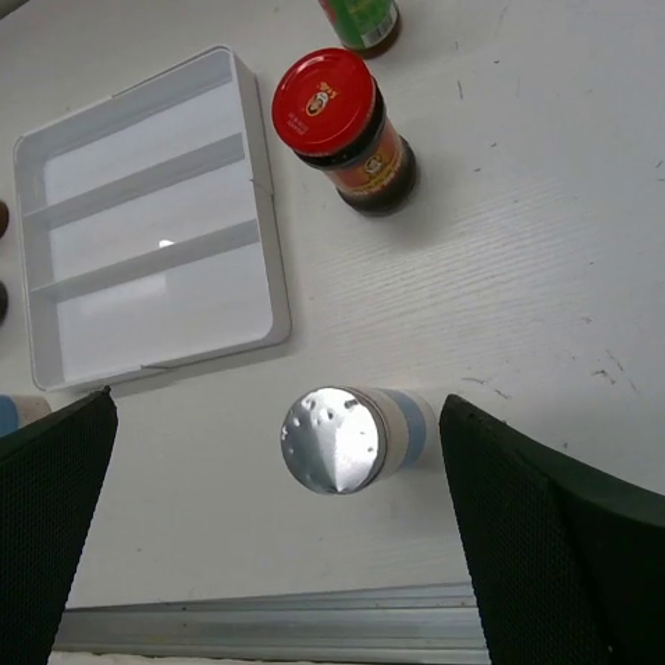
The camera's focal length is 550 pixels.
Is the gripper's aim off the red-lidded jar at 329,107 by no more than 0.019 metres?
a. No b. Yes
a

Is the white stepped plastic tray at 152,251 less than 0.3 metres from where the fingers end?
a. Yes b. No
b

Tell me the along-axis distance from the gripper's tips to the red-lidded jar at 329,107.
a. 0.377 metres b. 0.232 metres
b

